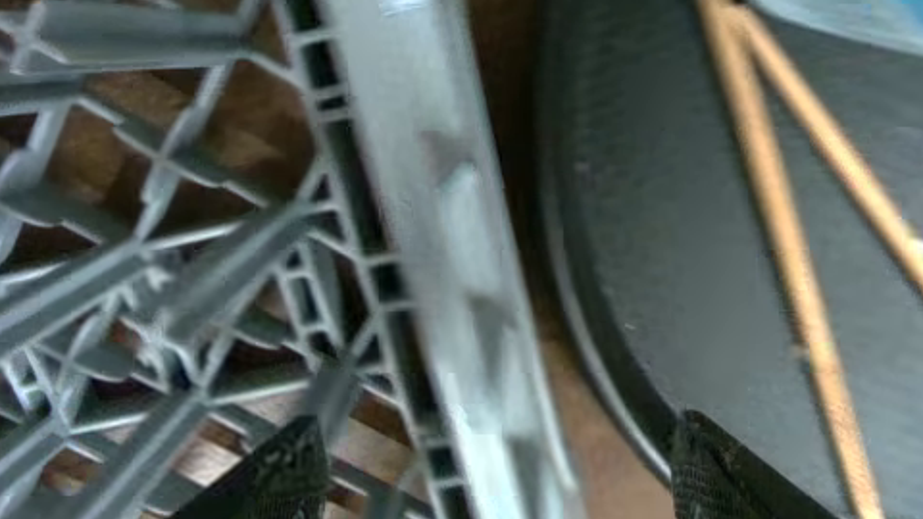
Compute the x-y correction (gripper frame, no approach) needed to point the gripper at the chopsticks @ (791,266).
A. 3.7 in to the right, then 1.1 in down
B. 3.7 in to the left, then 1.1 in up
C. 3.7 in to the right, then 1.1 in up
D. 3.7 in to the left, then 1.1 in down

A.

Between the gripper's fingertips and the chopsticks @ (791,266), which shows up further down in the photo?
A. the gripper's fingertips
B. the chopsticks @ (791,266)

A.

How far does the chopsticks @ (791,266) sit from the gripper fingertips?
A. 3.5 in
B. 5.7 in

B.

